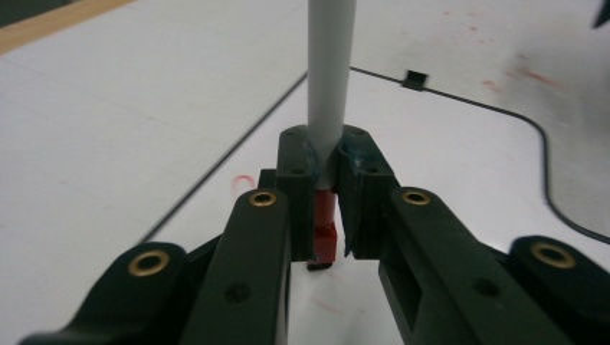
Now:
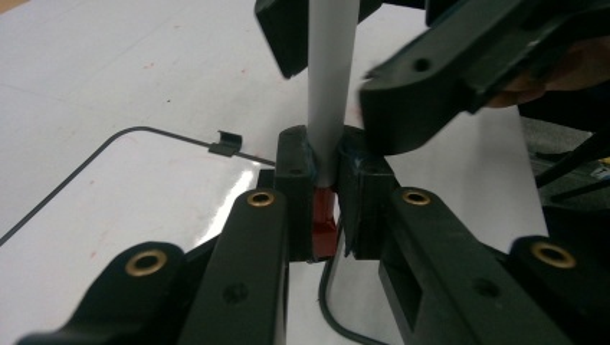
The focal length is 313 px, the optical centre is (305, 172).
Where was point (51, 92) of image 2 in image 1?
[245, 37]
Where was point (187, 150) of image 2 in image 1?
[381, 84]
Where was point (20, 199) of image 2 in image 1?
[252, 106]
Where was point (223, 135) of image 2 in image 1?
[410, 74]
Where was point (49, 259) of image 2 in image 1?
hidden
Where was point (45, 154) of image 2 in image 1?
[258, 78]
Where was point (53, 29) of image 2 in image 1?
out of view
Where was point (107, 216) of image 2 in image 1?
hidden
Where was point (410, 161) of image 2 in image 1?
[594, 112]
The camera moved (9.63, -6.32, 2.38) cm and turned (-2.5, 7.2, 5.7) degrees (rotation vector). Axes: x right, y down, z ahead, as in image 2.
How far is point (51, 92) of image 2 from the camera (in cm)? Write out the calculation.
Match in image 1: (245, 37)
Lens distortion: small
With the camera's turn undone = (245, 37) rotated by (2.5, -7.2, -5.7) degrees = (187, 24)
Disparity in x = 187 - 51 = 136 px
Pixels from centre = 187 - 305 = -118 px
Depth = (focal length * move right - pixels from centre * move ahead) / disparity = (313 * 9.63 - (-118) * 2.38) / 136 = (3014.19 - (-280.84)) / 136 = 3295.03 / 136 = 24.2 cm
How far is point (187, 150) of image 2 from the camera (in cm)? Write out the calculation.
Match in image 1: (381, 84)
Lens distortion: small
With the camera's turn undone = (381, 84) rotated by (2.5, -7.2, -5.7) degrees = (332, 66)
Disparity in x = 332 - 187 = 145 px
Pixels from centre = 332 - 305 = 27 px
Depth = (focal length * move right - pixels from centre * move ahead) / disparity = (313 * 9.63 - 27 * 2.38) / 145 = (3014.19 - 64.26) / 145 = 2949.93 / 145 = 20.3 cm
